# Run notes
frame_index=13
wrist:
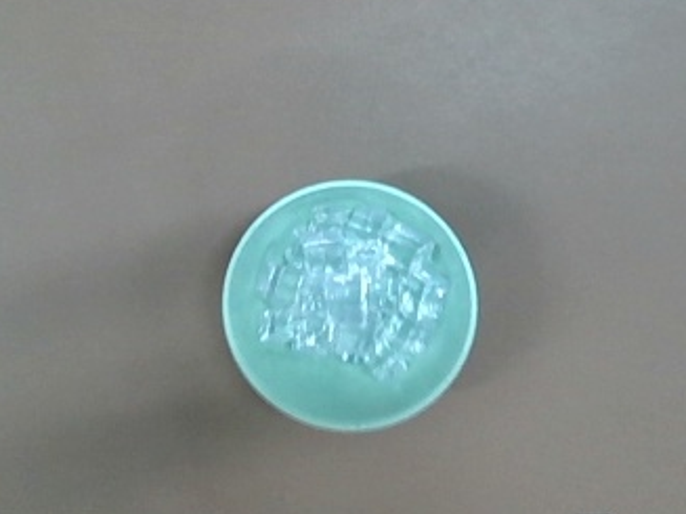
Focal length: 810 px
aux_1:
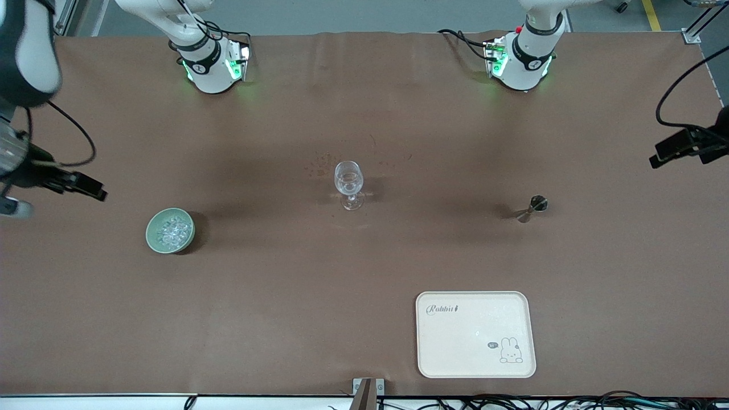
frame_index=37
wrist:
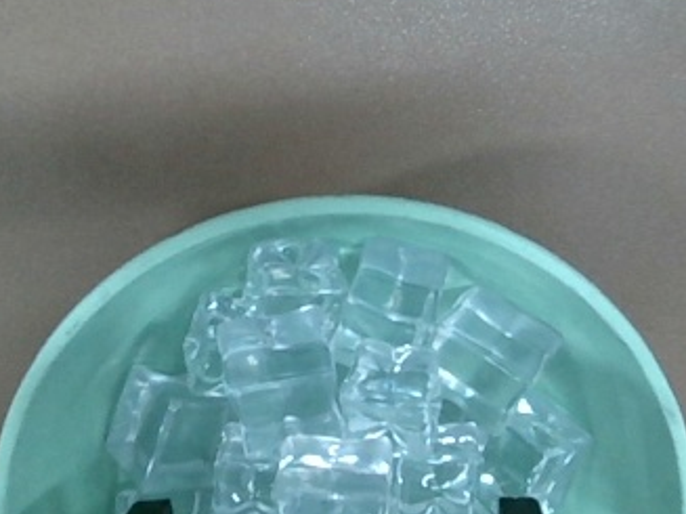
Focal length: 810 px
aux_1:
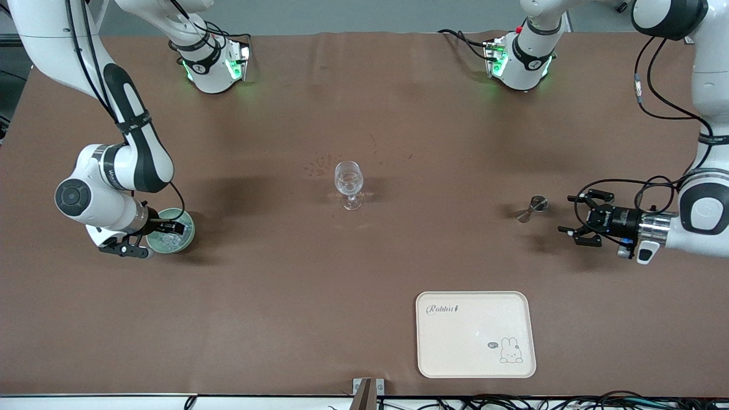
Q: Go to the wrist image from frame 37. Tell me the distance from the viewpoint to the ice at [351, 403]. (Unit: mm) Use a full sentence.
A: Along the camera's viewing axis, the ice at [351, 403] is 178 mm out.
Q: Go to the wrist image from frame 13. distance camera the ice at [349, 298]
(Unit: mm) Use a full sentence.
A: Seen from the camera, the ice at [349, 298] lies at a depth of 456 mm.
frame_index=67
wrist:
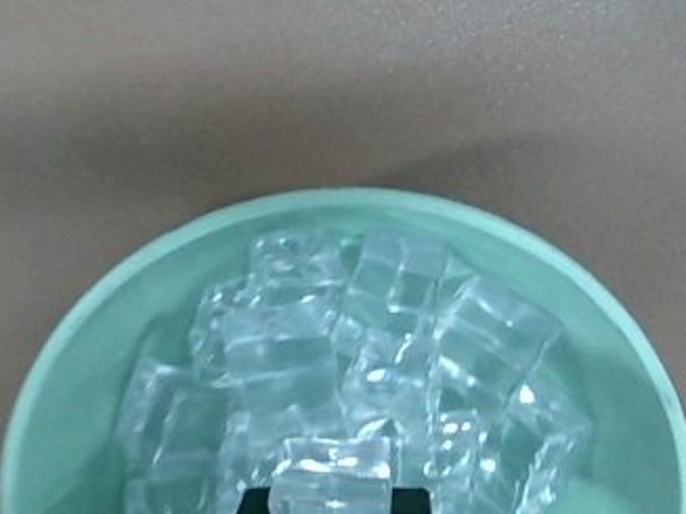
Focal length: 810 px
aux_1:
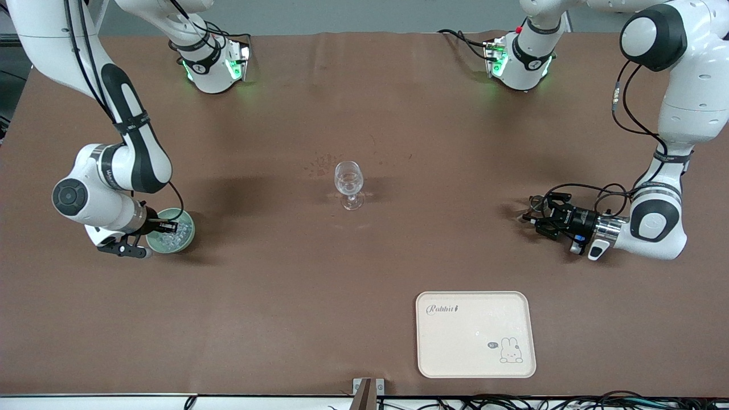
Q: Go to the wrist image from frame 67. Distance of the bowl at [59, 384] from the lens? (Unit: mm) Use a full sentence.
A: Seen from the camera, the bowl at [59, 384] lies at a depth of 160 mm.
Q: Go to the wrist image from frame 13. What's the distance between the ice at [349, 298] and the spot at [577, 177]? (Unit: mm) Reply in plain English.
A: Straight-line distance, the ice at [349, 298] to the spot at [577, 177]: 149 mm.
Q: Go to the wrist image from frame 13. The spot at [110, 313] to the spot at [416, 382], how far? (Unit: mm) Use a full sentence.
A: As the crow flies, the spot at [110, 313] to the spot at [416, 382] is 188 mm.
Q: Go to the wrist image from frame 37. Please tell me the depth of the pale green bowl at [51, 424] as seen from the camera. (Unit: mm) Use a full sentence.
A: As far as I can tell, the pale green bowl at [51, 424] is 162 mm from the camera.
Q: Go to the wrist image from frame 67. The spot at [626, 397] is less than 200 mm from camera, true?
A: Yep.
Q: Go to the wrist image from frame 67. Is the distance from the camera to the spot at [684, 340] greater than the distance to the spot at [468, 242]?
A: Yep.
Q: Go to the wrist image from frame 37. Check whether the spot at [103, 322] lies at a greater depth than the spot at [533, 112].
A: Nope.
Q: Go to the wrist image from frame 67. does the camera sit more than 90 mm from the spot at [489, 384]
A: Yep.
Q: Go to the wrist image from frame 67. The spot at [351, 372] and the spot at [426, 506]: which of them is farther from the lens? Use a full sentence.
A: When the spot at [351, 372] and the spot at [426, 506] are compared by camera distance, the farther is the spot at [351, 372].
